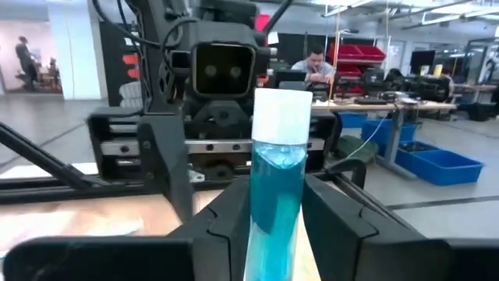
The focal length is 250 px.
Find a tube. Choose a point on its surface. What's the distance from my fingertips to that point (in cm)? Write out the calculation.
Where the fingertips would meet: at (275, 184), depth ≈ 10.9 cm
Tube: at (283, 105), depth ≈ 9.0 cm
Forward = object depth - fingertip depth = 9.0 - 10.9 = -1.9 cm
Right of the fingertips ≈ 0.1 cm
Down from the fingertips ≈ -3.1 cm
Straight-line distance = √(forward² + right² + down²) = √((-1.9)² + 0.1² + (-3.1)²) = 3.6 cm
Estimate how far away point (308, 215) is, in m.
0.093
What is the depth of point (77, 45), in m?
4.271
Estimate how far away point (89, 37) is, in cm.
426.4
